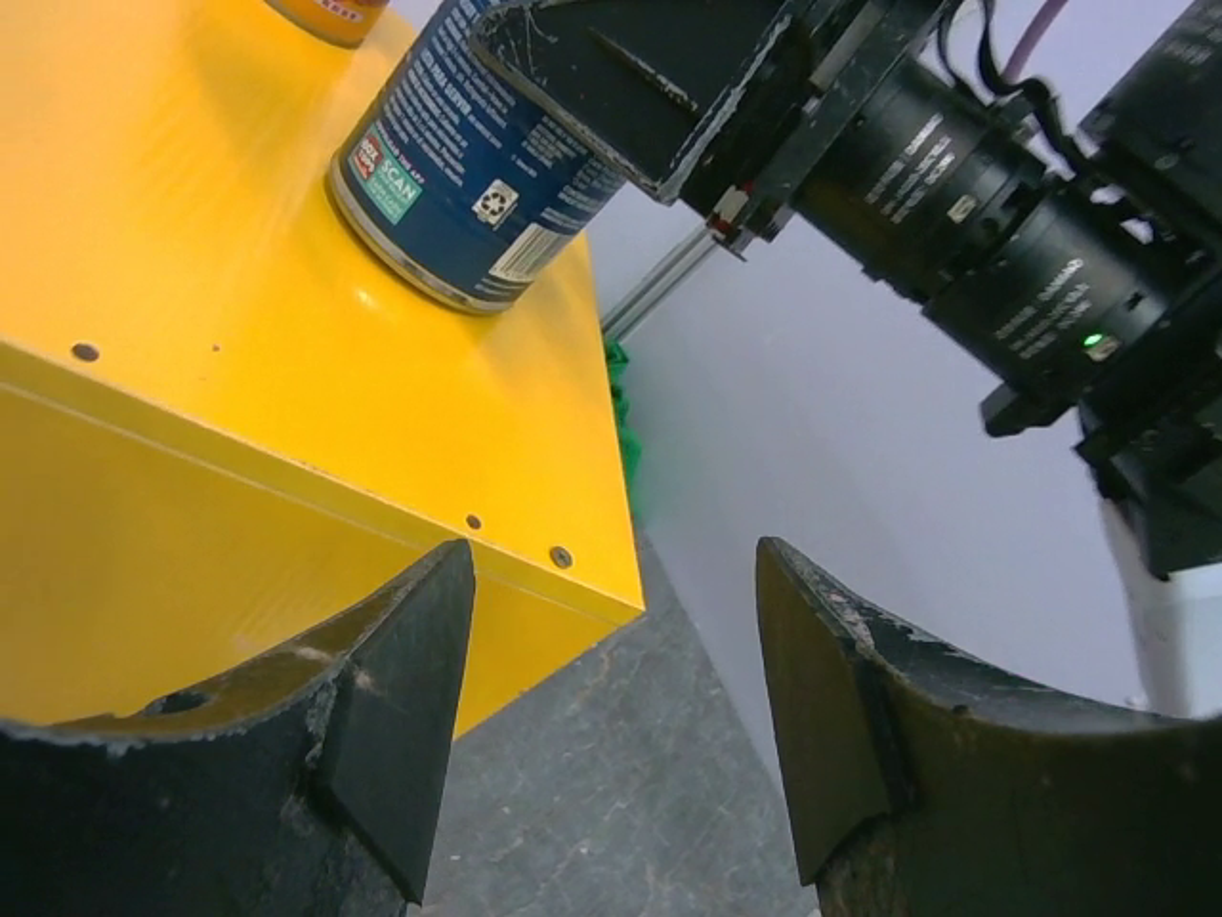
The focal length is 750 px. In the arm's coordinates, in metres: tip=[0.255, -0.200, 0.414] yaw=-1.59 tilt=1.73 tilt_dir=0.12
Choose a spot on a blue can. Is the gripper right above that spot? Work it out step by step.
Blue can: at (461, 182)
Where the gripper would land: (449, 684)
Offset right in the picture ~ -0.056 m
Offset up in the picture ~ 0.137 m
Picture right, in the arm's axes = (cos(yaw), sin(yaw)) = (cos(-1.59), sin(-1.59)) = (-0.019, -1.000)
Picture up, in the arm's axes = (-sin(yaw), cos(yaw)) = (1.000, -0.019)
Move = offset right * picture right + offset up * picture up = -0.056 * (-0.019, -1.000) + 0.137 * (1.000, -0.019) = (0.138, 0.053) m
Goal = tip + move = (0.255, -0.200) + (0.138, 0.053) = (0.393, -0.147) m
Length of the move = sqrt(0.138**2 + 0.053**2) = 0.148 m
Lined up (within 0.02 m)? 0.148 >= 0.02, so no
